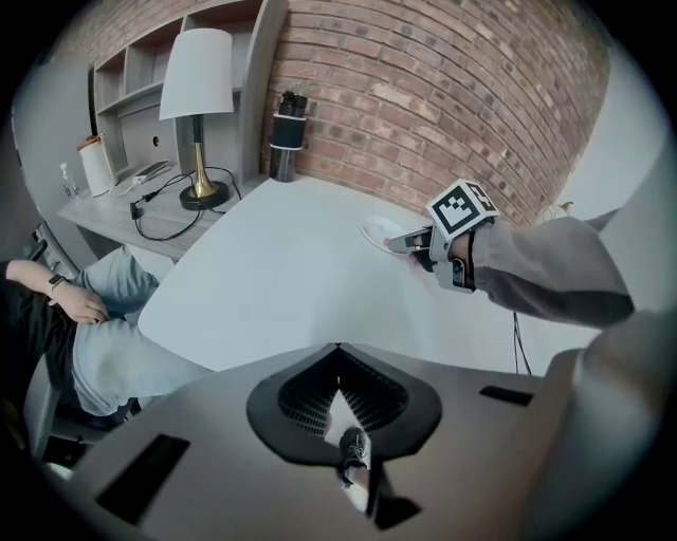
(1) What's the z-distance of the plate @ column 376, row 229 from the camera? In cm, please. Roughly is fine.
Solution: 39
